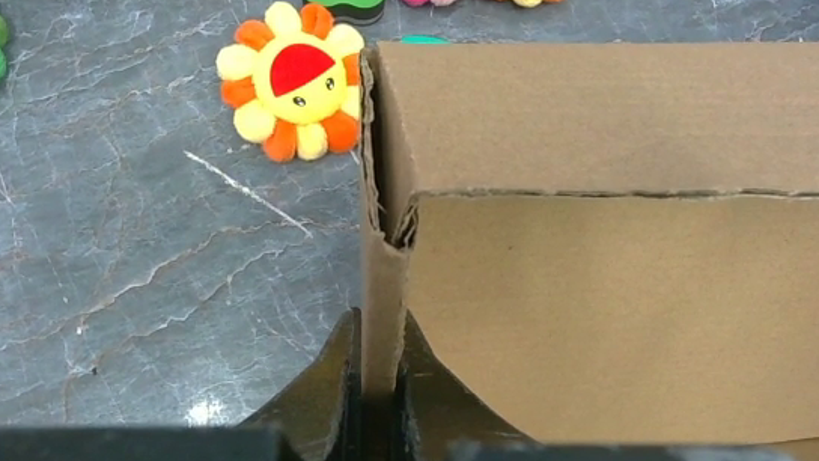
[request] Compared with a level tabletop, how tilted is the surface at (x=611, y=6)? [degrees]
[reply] 0
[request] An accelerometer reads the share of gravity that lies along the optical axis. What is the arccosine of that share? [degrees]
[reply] 17
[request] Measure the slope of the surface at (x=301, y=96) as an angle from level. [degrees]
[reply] 17
